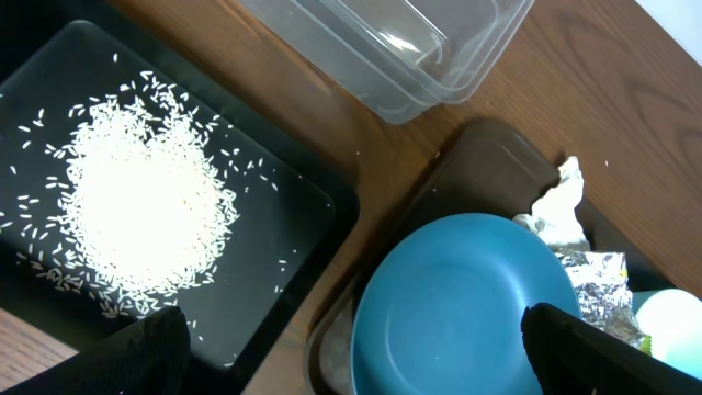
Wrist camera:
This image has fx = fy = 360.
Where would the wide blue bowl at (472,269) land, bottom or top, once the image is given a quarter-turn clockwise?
bottom
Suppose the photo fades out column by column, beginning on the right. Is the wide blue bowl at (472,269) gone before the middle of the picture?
yes
